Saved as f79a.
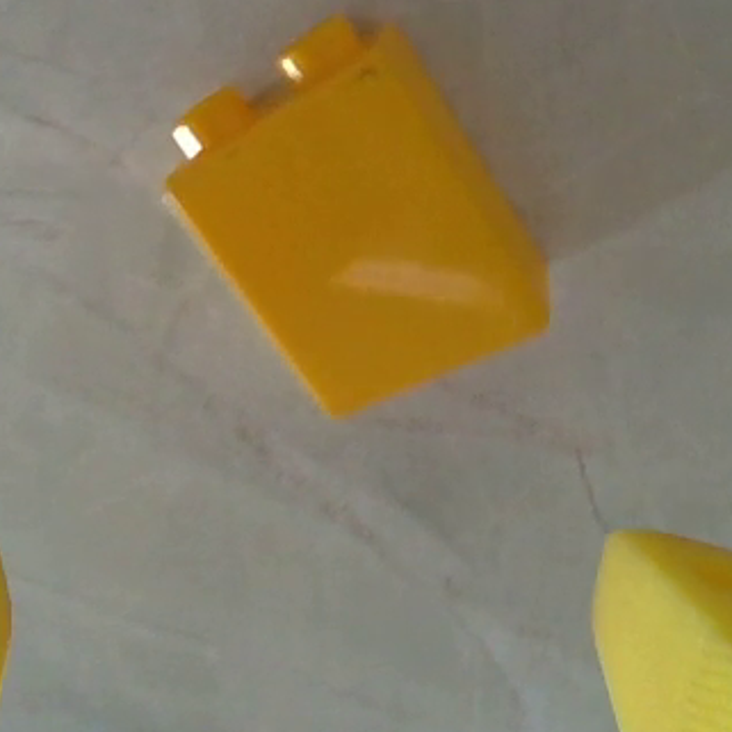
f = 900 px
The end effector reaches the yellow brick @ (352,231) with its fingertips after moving 6 millimeters right, 28 millimeters up and 26 millimeters forward.
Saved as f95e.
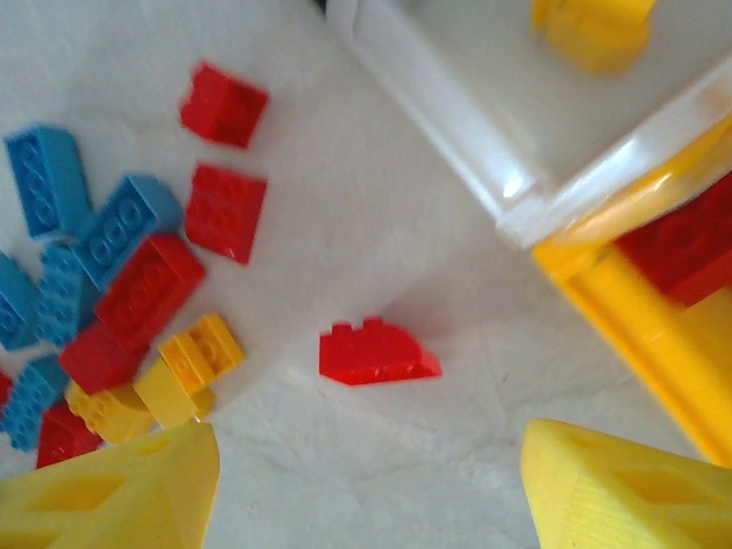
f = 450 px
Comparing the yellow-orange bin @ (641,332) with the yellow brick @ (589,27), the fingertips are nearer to the yellow-orange bin.
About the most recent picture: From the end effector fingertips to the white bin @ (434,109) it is 122 millimeters.
